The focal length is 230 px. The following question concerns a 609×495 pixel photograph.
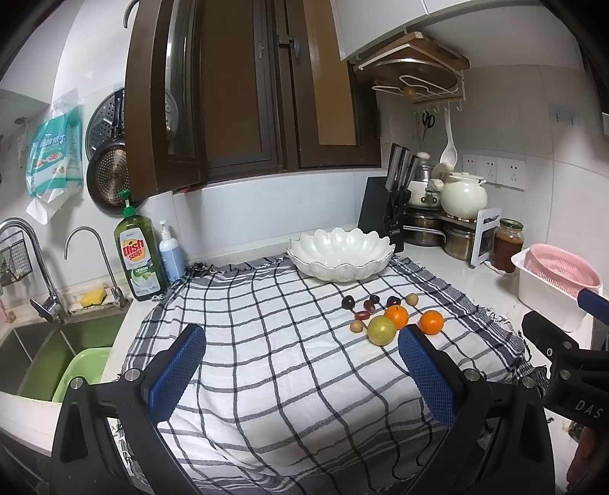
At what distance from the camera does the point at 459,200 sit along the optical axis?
53.5 cm

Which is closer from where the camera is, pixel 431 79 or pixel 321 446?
pixel 321 446

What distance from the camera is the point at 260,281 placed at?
0.592 metres

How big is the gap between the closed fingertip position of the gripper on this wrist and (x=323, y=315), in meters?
0.326

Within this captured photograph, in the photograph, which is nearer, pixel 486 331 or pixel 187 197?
pixel 486 331

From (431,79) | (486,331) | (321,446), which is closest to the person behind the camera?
(321,446)

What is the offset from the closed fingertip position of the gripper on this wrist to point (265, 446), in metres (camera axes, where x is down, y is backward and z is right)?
(0.182, -0.074, -0.042)

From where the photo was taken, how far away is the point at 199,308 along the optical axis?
493 mm

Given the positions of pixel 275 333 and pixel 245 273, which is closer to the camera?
pixel 275 333

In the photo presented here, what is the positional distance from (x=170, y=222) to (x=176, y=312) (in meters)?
0.280

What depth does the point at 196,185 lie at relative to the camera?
629mm

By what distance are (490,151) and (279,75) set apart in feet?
2.465

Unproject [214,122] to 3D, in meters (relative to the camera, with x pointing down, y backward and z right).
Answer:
(-0.472, -0.671, -0.303)

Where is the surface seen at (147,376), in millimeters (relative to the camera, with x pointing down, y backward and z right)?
(43, -64, -56)

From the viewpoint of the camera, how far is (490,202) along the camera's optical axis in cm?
58.6

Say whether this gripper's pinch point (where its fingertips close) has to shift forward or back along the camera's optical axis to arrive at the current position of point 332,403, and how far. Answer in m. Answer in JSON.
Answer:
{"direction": "forward", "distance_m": 0.130}

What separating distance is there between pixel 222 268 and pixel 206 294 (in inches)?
5.07

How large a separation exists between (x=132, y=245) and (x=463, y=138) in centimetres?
108.2

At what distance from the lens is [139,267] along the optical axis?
496mm

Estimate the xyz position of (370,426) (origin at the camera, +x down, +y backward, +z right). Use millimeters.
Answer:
(201, -220, 82)

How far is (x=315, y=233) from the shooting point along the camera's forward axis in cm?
72.5

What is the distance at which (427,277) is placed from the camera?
52.9cm

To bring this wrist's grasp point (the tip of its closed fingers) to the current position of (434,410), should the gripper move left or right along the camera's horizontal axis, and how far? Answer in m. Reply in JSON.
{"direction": "right", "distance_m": 0.050}

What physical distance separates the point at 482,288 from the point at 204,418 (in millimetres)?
628

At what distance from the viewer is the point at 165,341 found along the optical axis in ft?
1.251

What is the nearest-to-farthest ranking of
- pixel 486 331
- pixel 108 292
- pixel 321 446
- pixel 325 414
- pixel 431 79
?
pixel 321 446 → pixel 325 414 → pixel 486 331 → pixel 431 79 → pixel 108 292

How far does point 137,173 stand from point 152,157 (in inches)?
1.55
